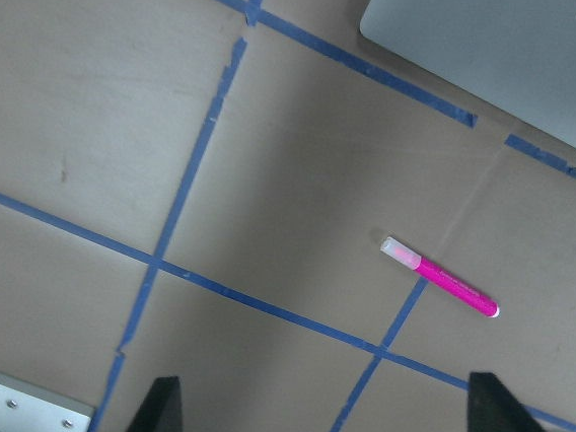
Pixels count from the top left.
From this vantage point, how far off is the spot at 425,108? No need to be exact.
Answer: roughly 40 cm
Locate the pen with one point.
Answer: 440,278
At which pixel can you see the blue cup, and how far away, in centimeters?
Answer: can't see any blue cup
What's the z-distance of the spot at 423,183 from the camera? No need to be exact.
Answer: roughly 42 cm
